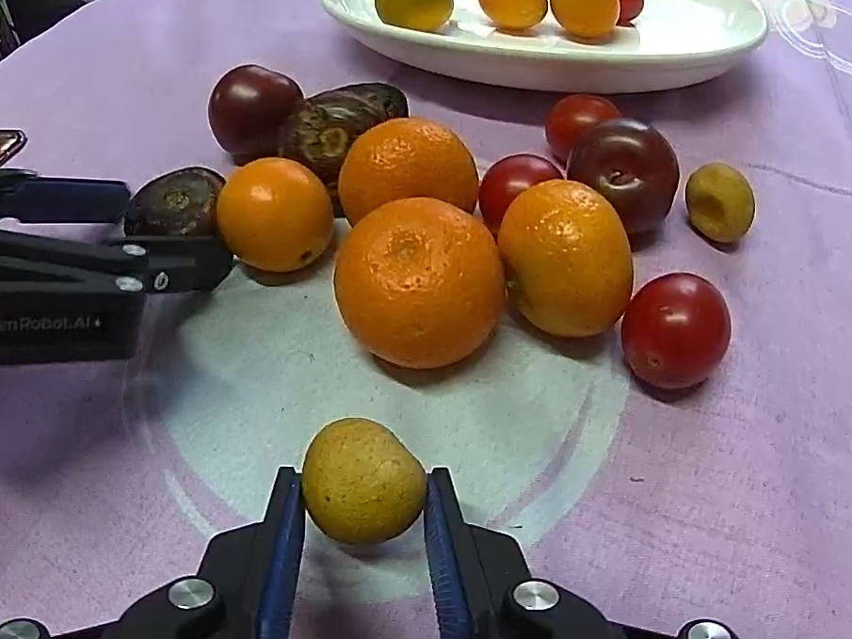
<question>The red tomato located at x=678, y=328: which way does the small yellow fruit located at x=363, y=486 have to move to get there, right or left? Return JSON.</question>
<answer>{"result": "right"}</answer>
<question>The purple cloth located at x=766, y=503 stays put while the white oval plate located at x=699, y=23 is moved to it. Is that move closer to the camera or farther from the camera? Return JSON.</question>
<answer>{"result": "closer"}</answer>
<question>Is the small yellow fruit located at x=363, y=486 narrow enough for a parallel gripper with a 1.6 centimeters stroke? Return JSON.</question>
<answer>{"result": false}</answer>
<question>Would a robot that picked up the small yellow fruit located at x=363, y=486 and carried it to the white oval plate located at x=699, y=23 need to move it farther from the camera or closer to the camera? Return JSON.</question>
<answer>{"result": "farther"}</answer>
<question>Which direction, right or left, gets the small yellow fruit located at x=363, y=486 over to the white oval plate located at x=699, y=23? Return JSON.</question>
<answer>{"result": "right"}</answer>
